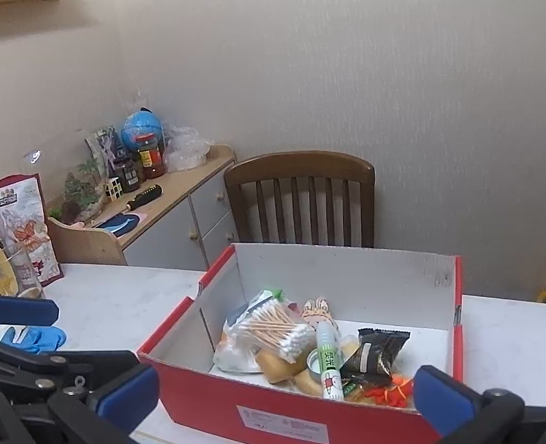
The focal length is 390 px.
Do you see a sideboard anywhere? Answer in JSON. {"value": true}
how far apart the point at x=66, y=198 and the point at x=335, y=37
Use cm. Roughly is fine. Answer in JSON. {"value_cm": 84}
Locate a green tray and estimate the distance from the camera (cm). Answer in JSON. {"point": null, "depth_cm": null}
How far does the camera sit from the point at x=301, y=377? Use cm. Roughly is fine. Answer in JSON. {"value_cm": 39}
